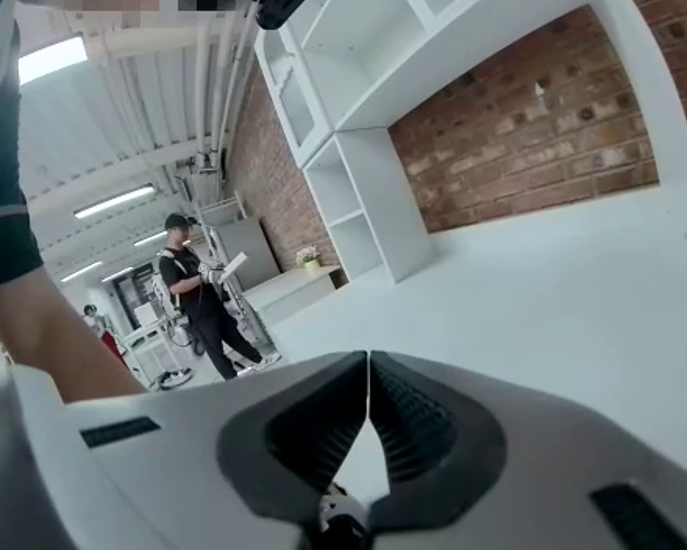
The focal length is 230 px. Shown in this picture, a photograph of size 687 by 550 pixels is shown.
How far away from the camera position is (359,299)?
2.372 ft

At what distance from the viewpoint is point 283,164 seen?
1.654 meters

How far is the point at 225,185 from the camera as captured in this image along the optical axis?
3.728 m

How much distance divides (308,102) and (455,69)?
0.441 metres

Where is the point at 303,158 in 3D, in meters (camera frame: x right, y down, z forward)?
(-0.154, -0.419, 0.789)

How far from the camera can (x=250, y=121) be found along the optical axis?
1819 mm

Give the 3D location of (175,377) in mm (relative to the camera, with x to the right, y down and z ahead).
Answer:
(-2127, 1333, 2641)

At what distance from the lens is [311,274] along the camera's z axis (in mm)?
1670

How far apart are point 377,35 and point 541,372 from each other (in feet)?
3.189

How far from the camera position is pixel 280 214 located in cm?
214.1

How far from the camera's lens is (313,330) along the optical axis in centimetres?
66.4

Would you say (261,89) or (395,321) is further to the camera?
(261,89)

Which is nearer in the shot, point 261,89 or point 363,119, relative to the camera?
point 363,119

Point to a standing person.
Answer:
(192, 289)

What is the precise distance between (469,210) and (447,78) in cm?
41.5

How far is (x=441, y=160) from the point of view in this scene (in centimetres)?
67.7

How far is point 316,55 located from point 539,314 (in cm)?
90.8

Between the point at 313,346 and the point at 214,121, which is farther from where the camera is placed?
the point at 214,121
